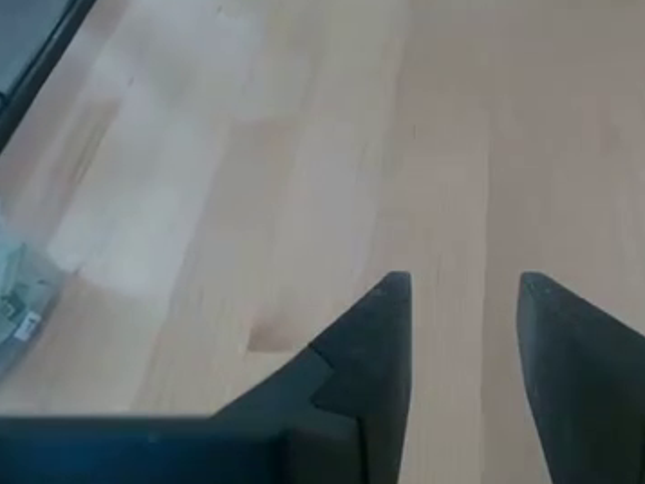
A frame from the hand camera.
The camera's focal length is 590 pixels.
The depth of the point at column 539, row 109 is 23.9 centimetres.
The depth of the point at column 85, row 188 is 34.8 centimetres.
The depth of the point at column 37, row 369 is 27.8 centimetres.
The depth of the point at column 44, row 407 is 26.3 centimetres.
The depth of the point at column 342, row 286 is 23.2 centimetres.
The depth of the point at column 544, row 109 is 23.8 centimetres.
